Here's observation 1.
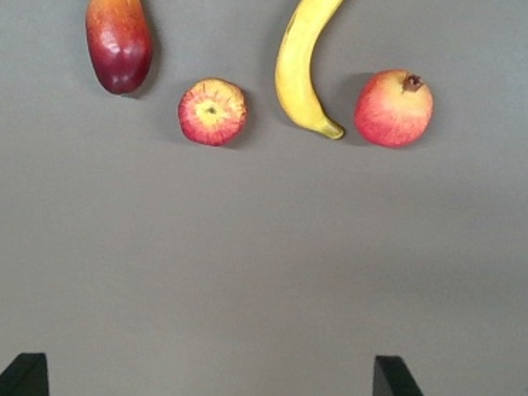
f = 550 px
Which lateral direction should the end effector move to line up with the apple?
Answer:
right
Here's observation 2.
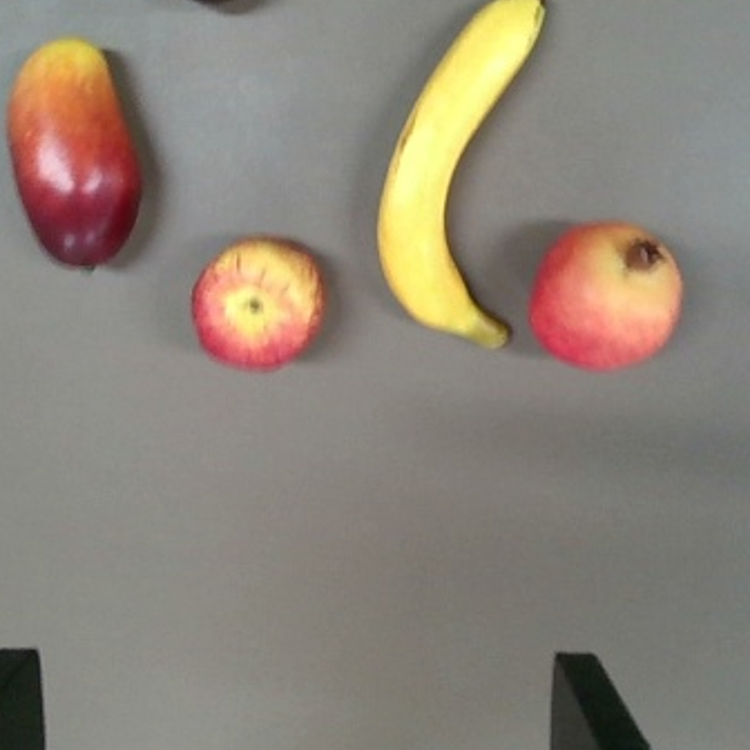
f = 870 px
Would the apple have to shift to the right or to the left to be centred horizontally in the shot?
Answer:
left
